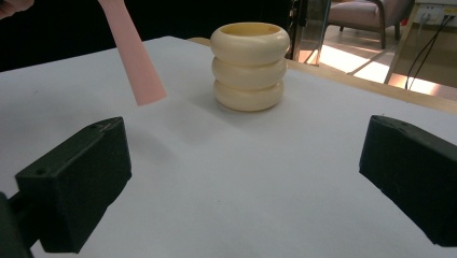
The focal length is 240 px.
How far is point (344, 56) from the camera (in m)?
2.652
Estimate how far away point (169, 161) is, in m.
0.245
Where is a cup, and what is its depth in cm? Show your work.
Position in the image: (248, 65)
Opposite edges: (211, 66), (286, 66)
Apparent size = 286 - 211 = 75 px
Real size ≈ 9.8 cm
Distance = focal length * real size / apparent size = 240 * 9.8 / 75 = 31.4 cm
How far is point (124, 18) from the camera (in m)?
0.221
